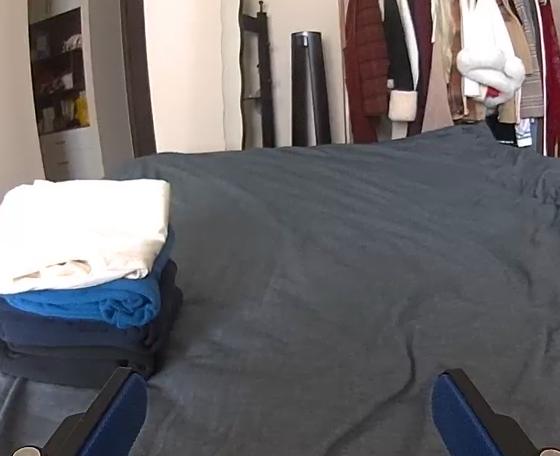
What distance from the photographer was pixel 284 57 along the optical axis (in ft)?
6.234

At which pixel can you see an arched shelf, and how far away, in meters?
[56, 65], 3.317 meters

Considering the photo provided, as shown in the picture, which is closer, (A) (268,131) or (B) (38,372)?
(B) (38,372)

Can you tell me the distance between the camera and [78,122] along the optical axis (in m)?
3.428

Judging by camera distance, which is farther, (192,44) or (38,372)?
(192,44)

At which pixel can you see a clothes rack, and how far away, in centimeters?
[444, 48], 141.9 centimeters

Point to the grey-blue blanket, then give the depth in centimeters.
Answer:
(349, 303), 52.4 centimeters

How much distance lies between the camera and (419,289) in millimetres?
542

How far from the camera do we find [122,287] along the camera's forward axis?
0.375 m

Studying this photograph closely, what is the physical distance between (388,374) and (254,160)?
1.113m

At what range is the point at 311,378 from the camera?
0.392 metres

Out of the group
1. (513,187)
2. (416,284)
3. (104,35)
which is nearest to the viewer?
(416,284)

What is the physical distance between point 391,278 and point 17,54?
2.700 m

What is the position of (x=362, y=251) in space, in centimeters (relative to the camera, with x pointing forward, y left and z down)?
(67.0, -13.4, 3.8)

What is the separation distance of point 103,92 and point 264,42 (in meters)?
2.002

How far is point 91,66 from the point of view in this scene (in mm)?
3068

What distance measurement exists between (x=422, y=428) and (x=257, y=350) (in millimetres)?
199

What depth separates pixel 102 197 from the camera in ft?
1.640

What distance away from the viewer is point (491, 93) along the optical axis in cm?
141.2

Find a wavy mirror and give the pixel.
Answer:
[234,45]

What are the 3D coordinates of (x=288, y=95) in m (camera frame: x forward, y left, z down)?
(1.944, -0.041, -0.640)
